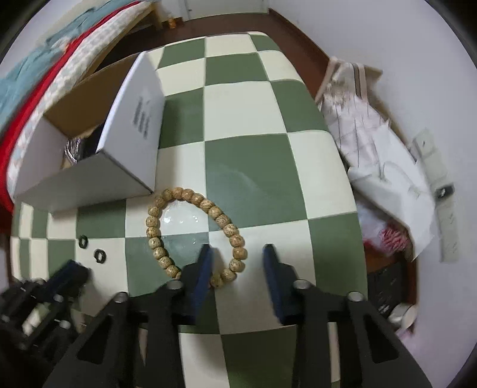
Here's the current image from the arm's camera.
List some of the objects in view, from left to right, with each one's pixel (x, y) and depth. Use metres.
small black rubber ring: [83, 240]; 0.135 m
black object: [89, 148]; 0.135 m
black object: [100, 255]; 0.130 m
wooden bead bracelet: [217, 280]; 0.122 m
bed: [241, 129]; 0.158 m
white paper bag: [382, 168]; 0.385 m

